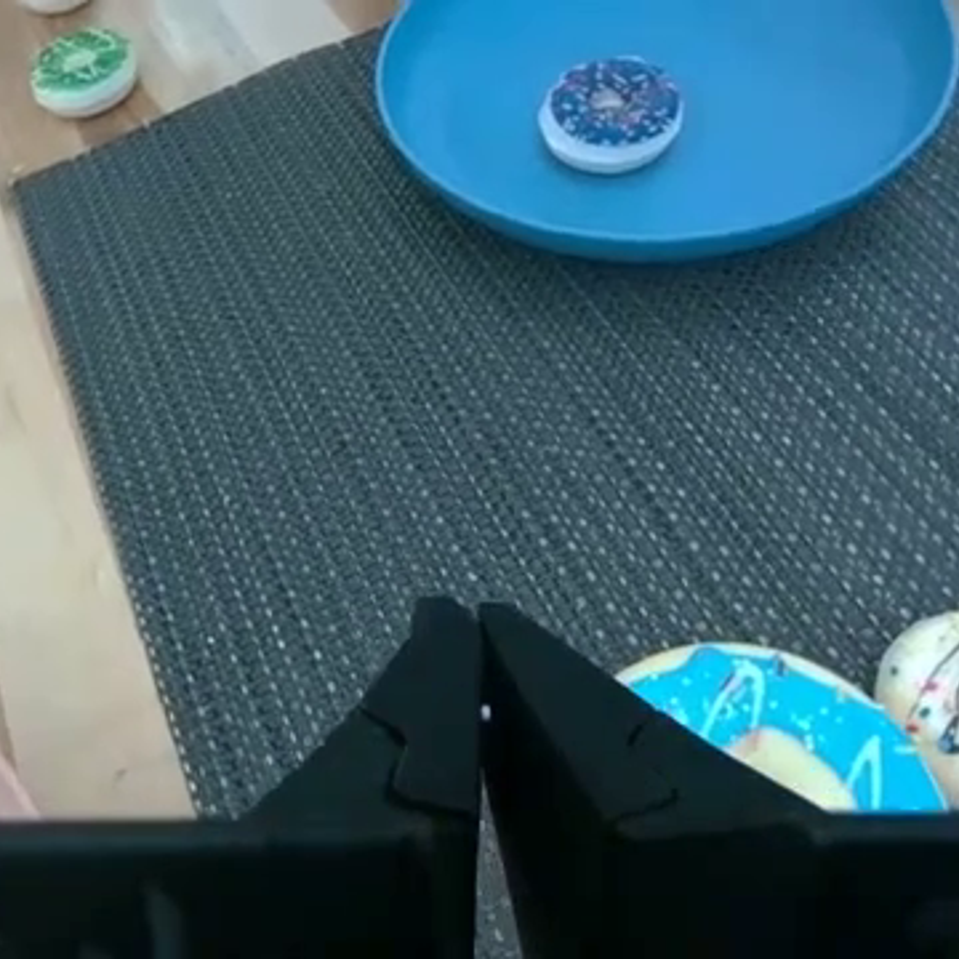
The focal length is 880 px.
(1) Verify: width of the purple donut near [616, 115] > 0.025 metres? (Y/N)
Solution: Y
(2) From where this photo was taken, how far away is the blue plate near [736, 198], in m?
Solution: 0.300 metres
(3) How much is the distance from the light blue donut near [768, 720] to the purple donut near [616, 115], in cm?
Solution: 21.9 centimetres
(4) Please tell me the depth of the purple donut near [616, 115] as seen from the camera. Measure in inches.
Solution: 12.3 inches
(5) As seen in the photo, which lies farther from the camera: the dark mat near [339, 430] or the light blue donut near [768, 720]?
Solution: The dark mat
